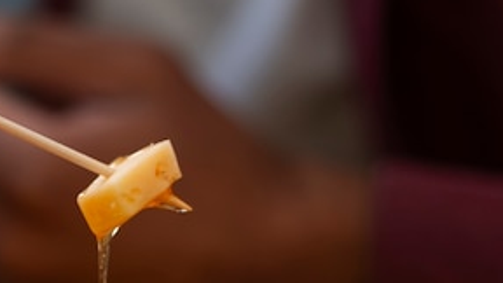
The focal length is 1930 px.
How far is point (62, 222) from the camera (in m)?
0.598
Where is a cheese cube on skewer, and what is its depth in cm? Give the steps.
Position in the image: (130, 187)
Endpoints: (86, 220), (175, 154)
Span in the image = √((175 − 86)² + (220 − 154)²) = 111 px
Real span ≈ 2.4 cm
Depth = focal length × real span ÷ span in the image = 1930 × 2.4 ÷ 111 = 41.7 cm
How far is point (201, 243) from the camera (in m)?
0.595
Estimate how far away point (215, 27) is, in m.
0.739
